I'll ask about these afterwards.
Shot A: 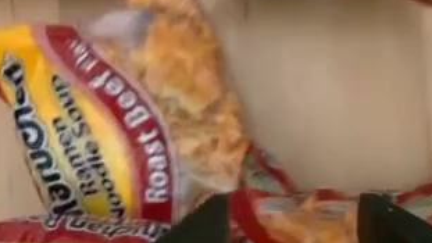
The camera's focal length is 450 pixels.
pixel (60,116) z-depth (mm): 184
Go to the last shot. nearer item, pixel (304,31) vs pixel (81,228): pixel (81,228)
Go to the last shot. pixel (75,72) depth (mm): 182
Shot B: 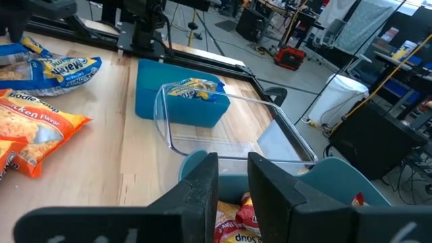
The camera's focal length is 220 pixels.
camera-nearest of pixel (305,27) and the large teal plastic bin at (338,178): large teal plastic bin at (338,178)
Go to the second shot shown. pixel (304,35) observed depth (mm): 3754
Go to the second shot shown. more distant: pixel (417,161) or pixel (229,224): pixel (417,161)
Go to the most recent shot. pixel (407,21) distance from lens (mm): 2265
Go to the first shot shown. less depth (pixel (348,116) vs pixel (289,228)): pixel (289,228)
